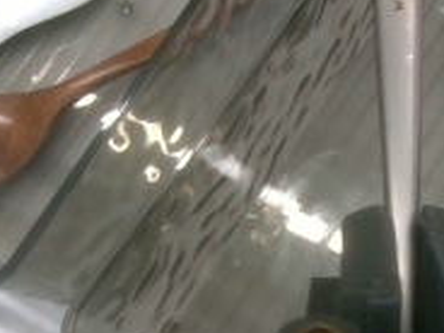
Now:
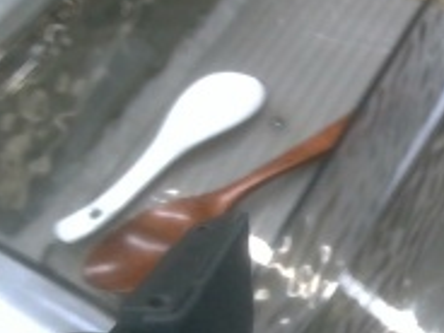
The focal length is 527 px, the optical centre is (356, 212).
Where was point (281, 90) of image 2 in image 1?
out of view
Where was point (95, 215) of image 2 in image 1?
out of view
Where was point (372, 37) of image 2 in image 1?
out of view
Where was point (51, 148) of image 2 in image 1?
out of view
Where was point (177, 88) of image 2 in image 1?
out of view
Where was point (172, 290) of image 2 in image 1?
on the gripper
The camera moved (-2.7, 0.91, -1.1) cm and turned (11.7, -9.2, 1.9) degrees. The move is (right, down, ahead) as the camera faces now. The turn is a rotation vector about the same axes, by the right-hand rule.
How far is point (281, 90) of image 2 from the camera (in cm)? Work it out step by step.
In image 1: out of view, so can't triangulate
Depth: about 30.6 cm
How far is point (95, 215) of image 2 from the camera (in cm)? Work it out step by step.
In image 1: out of view, so can't triangulate
Depth: about 27.7 cm
